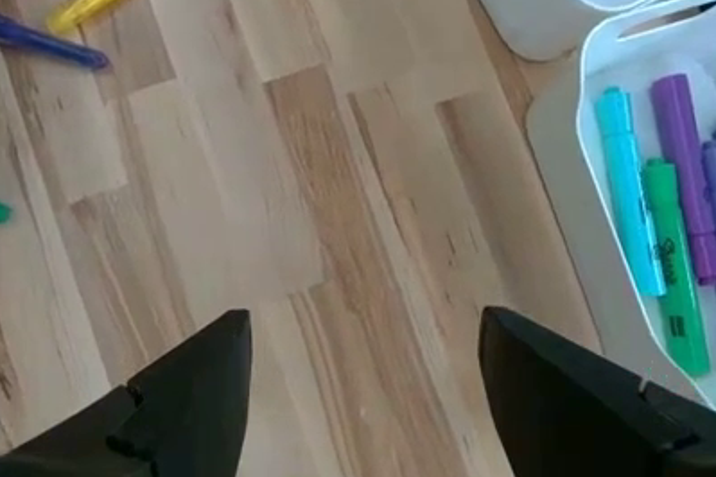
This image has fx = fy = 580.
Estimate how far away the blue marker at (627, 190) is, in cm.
32.3
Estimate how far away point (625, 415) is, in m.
0.066
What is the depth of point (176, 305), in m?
0.315
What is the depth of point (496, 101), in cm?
34.1
